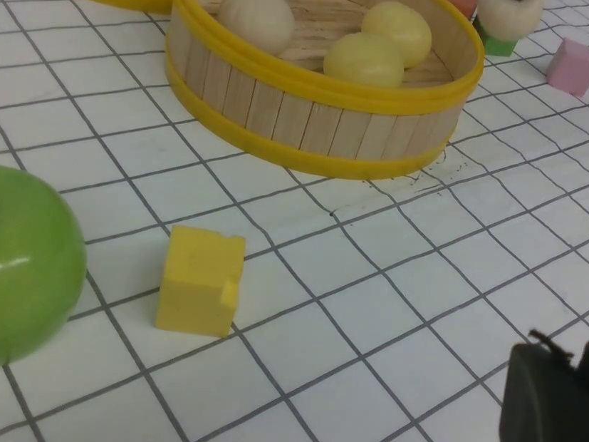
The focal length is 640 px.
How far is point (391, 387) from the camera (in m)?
0.30
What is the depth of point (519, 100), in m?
0.56
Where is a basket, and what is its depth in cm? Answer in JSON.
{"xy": [332, 127], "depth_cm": 38.3}
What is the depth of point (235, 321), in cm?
30.2
